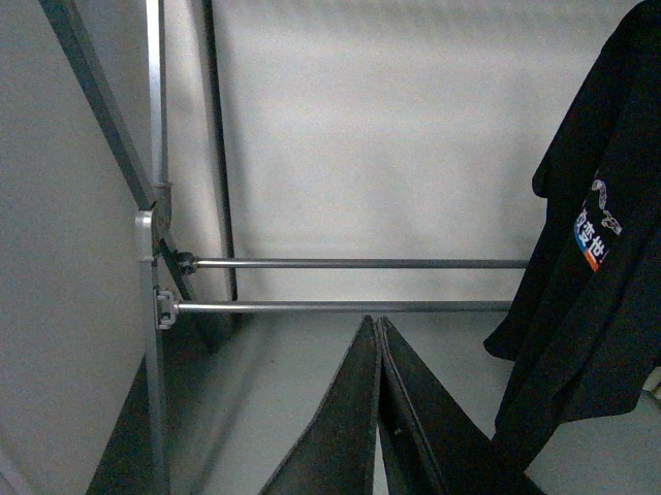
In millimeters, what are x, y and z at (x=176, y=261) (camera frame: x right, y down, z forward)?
(-408, 21, 1090)

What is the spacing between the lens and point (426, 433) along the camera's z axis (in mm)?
65

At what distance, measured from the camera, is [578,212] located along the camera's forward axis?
2.255 ft

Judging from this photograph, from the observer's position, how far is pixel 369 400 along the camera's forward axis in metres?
0.07

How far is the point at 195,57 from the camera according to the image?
1161mm

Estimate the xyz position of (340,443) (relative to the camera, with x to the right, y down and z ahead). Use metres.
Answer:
(0.002, 0.029, 0.063)

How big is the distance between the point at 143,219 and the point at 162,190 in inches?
5.06

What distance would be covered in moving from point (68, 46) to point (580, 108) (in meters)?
0.78

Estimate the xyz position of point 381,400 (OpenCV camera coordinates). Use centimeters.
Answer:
(1.1, 3.0, 8.4)

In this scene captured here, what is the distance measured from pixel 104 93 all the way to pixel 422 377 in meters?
0.70

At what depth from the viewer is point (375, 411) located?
7.1cm

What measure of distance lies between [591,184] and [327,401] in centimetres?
73.4

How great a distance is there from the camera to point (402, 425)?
7.4 cm

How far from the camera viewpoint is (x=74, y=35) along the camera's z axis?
20.62 inches

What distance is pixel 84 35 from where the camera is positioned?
543mm

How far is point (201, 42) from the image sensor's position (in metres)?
1.17
